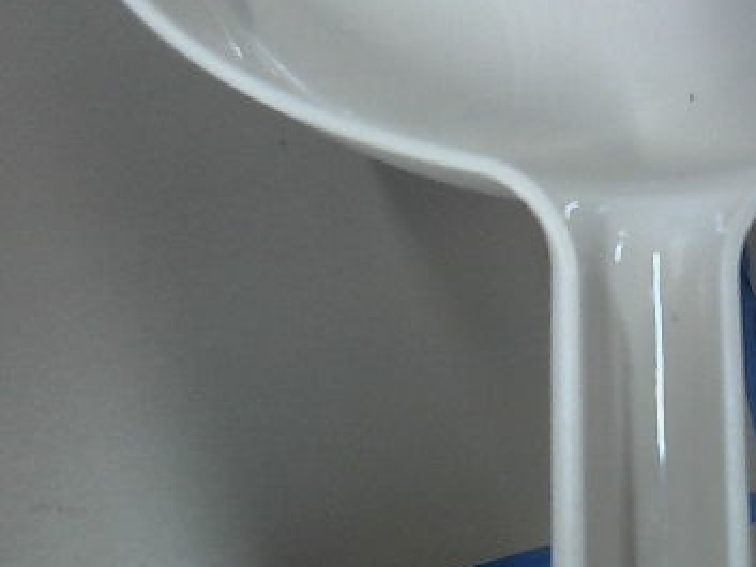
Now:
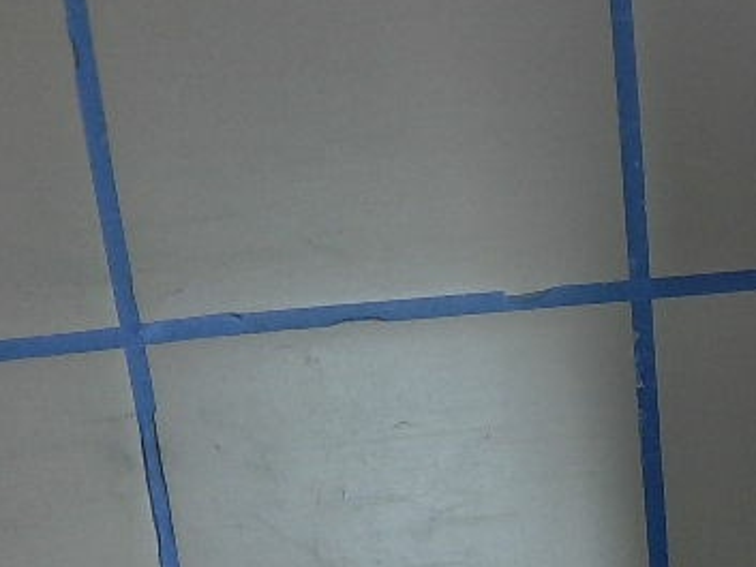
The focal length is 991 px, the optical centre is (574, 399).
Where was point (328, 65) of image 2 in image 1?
out of view
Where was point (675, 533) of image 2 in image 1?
out of view
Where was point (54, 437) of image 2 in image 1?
out of view
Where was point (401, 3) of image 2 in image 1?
out of view
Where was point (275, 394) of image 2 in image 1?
out of view
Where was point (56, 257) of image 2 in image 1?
out of view
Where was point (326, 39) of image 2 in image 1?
out of view
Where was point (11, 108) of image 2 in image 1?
out of view
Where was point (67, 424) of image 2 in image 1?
out of view
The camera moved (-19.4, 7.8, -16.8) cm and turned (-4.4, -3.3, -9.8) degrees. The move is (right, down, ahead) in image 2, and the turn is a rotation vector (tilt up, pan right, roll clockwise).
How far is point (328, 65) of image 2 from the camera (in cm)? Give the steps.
Same point in image 1: out of view, so can't triangulate
Depth by eye ≈ 43.9 cm
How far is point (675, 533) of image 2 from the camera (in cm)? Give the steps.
Same point in image 1: out of view, so can't triangulate
Depth by eye ≈ 47.3 cm
